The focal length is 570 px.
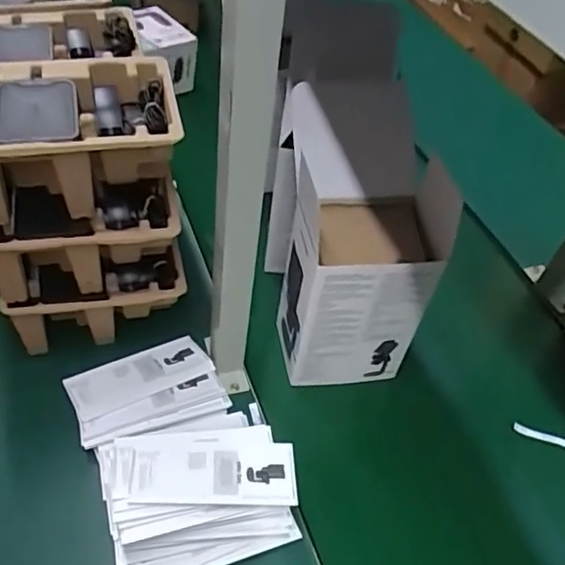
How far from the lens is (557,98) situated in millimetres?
1918

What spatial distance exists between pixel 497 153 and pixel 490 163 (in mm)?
17

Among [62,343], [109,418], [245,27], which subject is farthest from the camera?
[62,343]

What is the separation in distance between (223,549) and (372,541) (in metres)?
0.27

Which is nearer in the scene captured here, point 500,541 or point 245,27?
point 245,27

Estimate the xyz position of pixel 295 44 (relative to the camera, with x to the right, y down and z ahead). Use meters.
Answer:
(0.017, -0.352, 0.895)

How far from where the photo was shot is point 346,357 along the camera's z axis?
2.448 feet

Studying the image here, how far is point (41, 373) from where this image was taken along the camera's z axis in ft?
2.39

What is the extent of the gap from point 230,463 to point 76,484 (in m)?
0.24

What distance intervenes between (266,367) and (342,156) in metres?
0.36

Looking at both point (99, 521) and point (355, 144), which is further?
point (355, 144)

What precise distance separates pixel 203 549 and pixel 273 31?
513 millimetres

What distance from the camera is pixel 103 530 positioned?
0.70 meters

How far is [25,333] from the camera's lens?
69.5cm

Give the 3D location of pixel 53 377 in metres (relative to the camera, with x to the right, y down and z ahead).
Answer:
(-0.302, 0.125, 0.732)

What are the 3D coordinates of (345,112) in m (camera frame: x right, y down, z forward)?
(0.078, -0.216, 0.762)

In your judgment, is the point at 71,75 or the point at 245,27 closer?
the point at 245,27

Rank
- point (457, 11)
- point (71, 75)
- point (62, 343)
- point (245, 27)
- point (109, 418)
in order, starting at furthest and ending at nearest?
point (457, 11) > point (62, 343) > point (109, 418) > point (71, 75) > point (245, 27)

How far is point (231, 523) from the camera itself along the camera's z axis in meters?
0.59

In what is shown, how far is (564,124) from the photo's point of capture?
2010 mm

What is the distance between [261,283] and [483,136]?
15.02 inches

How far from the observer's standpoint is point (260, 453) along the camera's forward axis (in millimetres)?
633

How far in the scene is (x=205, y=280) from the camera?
94.7 cm
